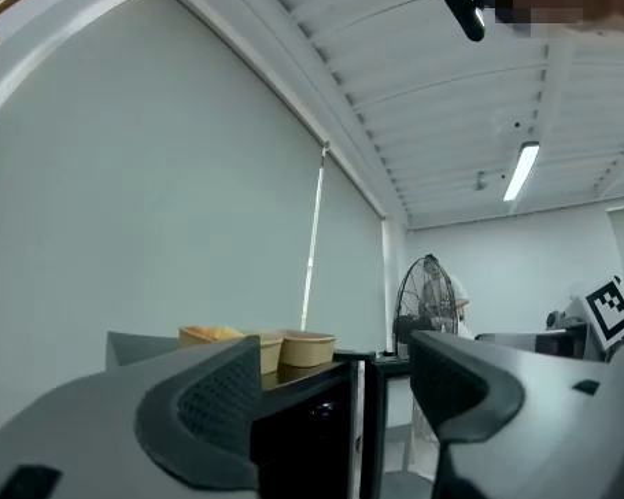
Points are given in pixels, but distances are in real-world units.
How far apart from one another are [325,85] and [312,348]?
5.884 ft

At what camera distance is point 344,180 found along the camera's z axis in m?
2.048

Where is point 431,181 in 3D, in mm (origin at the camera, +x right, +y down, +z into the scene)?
(1693, -965, 2554)

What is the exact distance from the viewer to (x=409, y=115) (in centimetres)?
163.8

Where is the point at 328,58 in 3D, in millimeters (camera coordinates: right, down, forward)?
(89, -1501, 1245)

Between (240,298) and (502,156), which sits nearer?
(240,298)

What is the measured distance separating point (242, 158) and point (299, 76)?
0.821 m

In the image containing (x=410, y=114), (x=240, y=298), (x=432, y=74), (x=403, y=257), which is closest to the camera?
(x=240, y=298)

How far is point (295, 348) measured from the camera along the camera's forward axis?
1.044 feet

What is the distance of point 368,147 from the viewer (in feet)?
6.605

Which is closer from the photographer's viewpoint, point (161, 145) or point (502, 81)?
point (161, 145)

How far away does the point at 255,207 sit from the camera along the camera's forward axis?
1.103 meters

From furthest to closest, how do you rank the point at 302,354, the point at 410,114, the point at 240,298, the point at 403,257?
1. the point at 403,257
2. the point at 410,114
3. the point at 240,298
4. the point at 302,354

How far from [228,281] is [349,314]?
1251mm

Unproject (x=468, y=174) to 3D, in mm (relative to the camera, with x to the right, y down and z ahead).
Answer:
(2132, -1016, 2252)

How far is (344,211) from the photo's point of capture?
78.07 inches

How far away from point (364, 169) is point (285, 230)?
4.420 feet

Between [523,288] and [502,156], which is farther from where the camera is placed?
[523,288]

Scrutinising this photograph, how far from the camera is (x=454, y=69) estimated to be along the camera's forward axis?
1.077m

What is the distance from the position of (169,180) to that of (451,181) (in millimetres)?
3176

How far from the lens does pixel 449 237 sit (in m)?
3.225

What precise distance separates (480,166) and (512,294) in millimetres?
2104

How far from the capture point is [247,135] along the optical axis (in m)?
1.064
